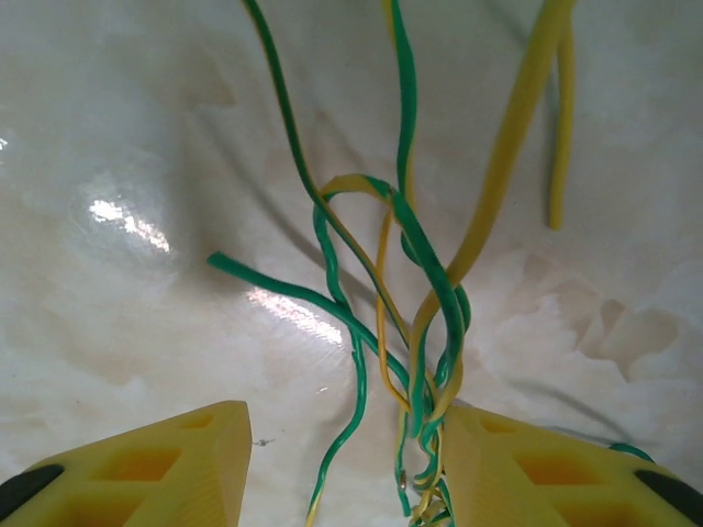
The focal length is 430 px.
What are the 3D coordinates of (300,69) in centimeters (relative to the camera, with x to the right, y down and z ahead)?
(-0.9, -3.9, 8.5)

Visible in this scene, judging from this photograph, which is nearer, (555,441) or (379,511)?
(555,441)

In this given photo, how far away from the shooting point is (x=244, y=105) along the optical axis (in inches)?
3.41

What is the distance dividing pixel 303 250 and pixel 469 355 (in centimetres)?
6.5

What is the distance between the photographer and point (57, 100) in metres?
0.081

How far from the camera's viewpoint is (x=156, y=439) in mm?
73

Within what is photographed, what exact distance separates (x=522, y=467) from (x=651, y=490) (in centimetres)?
1.7

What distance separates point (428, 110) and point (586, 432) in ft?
0.482

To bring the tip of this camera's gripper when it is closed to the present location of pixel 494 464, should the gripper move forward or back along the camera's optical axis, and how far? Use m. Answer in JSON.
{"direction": "back", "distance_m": 0.028}

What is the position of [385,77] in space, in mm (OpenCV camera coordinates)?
(8, -39, 88)

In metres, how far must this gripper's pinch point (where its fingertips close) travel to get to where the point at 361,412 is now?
0.048

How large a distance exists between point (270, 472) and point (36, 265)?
0.328 feet

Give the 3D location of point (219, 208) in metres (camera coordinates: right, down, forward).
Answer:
(-0.028, -0.013, 0.097)

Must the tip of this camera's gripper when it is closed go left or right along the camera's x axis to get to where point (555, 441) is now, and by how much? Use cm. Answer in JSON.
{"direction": "right", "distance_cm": 3.5}

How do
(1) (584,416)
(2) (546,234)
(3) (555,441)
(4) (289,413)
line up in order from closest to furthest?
(3) (555,441) → (2) (546,234) → (4) (289,413) → (1) (584,416)

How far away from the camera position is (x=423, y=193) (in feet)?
0.340

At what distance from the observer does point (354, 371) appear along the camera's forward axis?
0.429ft

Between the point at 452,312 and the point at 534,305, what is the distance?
2.06 inches

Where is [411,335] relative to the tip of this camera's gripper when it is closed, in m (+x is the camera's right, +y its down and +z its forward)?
(0.018, -0.015, 0.027)

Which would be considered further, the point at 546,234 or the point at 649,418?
the point at 649,418

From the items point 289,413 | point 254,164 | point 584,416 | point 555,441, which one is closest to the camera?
point 555,441

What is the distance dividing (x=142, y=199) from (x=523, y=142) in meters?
0.087

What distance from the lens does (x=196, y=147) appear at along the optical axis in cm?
9.0

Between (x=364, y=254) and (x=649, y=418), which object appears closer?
(x=364, y=254)

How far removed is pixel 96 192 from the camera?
3.58 inches

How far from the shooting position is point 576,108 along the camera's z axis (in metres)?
0.098

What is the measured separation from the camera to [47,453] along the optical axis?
0.422 ft
